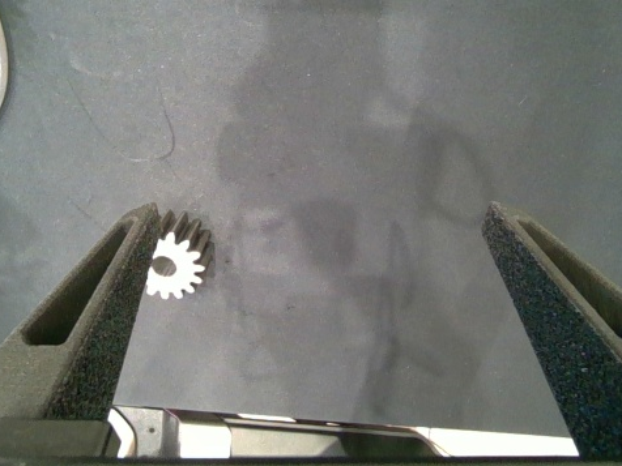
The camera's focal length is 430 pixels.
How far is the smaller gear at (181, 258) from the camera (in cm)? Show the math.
Actual size: about 4.8 cm
Opposite edges: (172, 296), (191, 222)
Apparent size = sqrt((191 - 172)^2 + (296 - 222)^2) = 76 px
Distance from the camera = focal length * actual size / apparent size = 430 * 4.8 / 76 = 27.2 cm
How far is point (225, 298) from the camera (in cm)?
30.8
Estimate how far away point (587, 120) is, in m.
0.234
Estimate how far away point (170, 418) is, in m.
0.454
